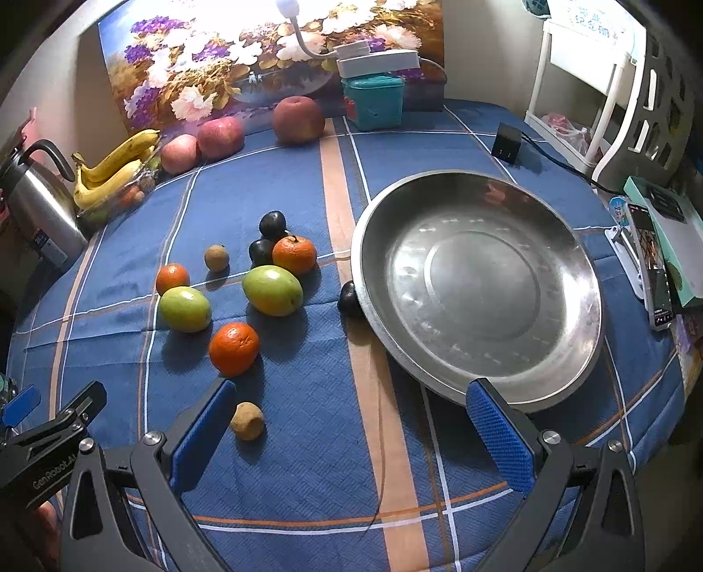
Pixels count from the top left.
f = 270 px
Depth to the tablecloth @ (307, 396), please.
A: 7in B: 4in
A
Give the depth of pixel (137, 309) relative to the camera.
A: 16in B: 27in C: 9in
C
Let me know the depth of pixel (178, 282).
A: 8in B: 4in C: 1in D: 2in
A
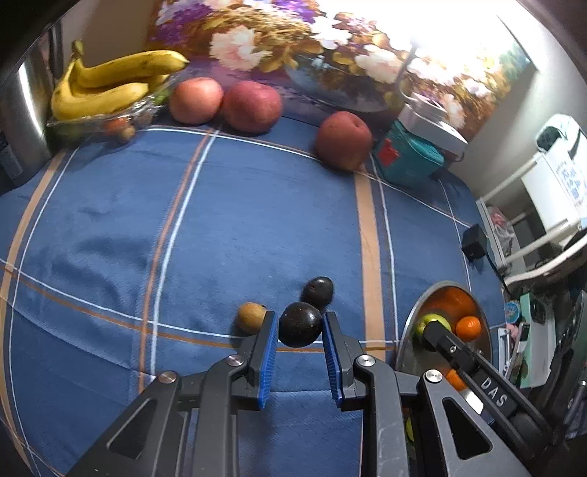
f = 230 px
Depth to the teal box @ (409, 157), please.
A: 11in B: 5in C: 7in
A
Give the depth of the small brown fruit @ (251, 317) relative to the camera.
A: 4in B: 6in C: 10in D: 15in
B
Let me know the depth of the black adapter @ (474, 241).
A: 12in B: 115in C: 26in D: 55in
A
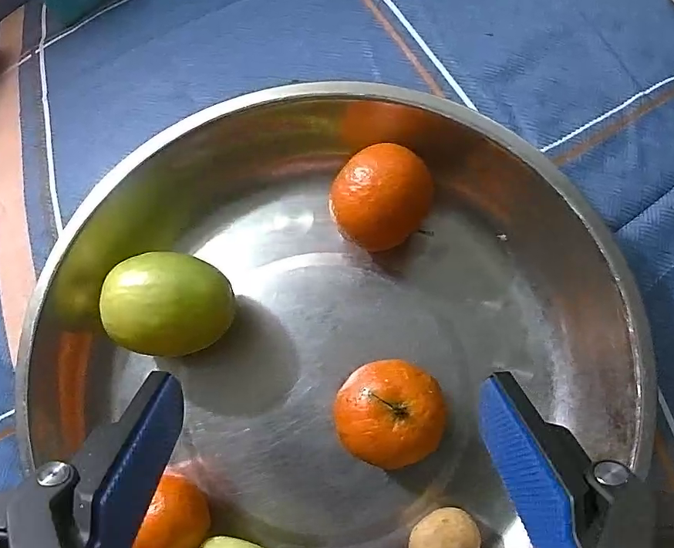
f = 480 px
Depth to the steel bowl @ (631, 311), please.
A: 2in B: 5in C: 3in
B
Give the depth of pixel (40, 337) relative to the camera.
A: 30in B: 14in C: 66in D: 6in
D
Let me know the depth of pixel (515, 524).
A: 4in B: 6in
B
